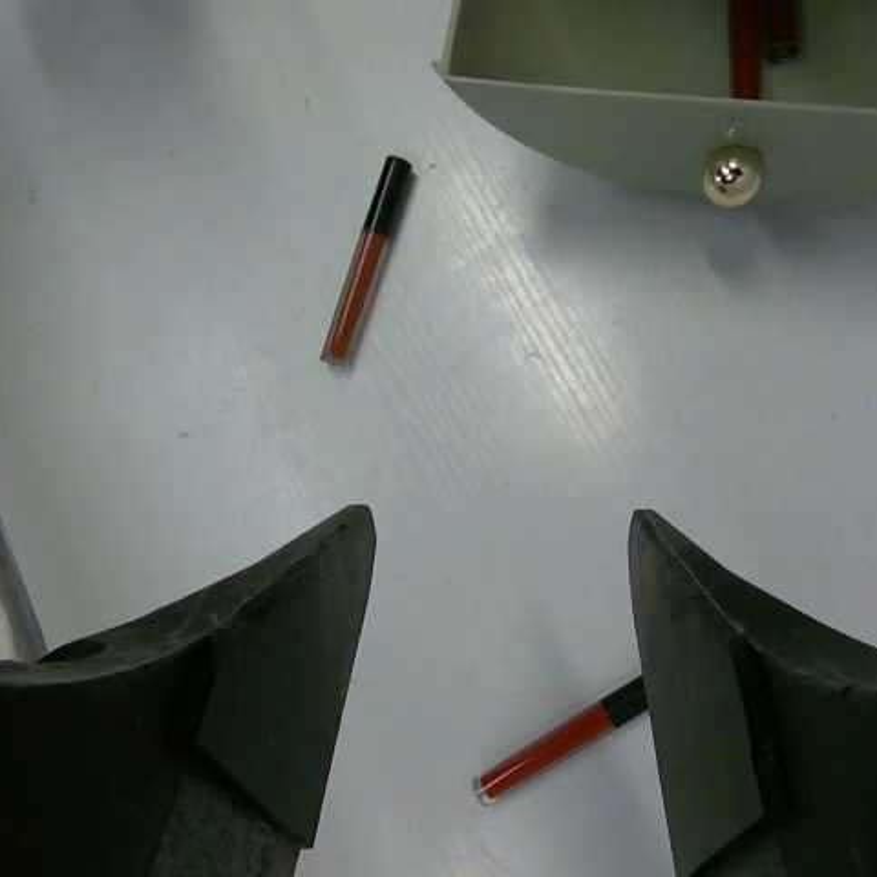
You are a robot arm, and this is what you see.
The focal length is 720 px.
Tell me if the metal knob would slide into a 0.04 m opening without touching the sides.
Answer:
Yes
